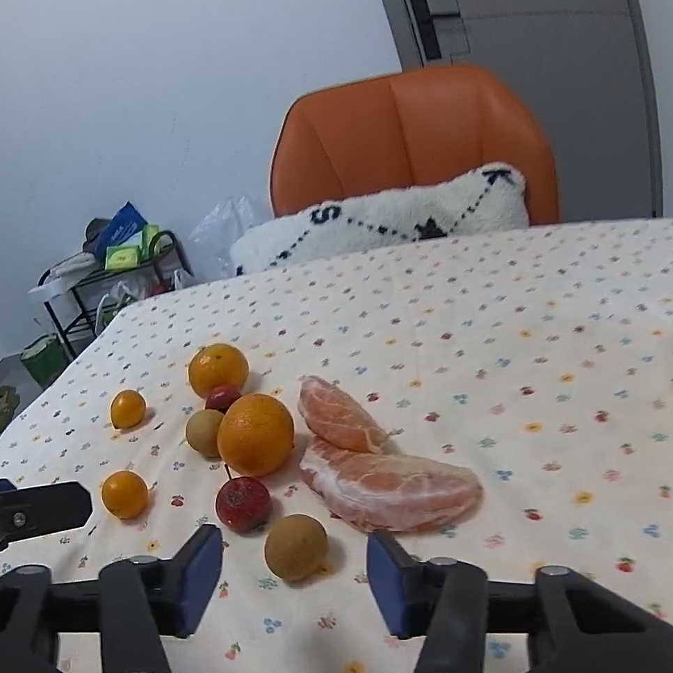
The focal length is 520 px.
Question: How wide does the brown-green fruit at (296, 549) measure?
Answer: 26 millimetres.

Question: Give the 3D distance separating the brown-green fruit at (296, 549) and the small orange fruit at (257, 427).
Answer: 70 millimetres.

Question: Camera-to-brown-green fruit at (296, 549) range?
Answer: 204 millimetres.

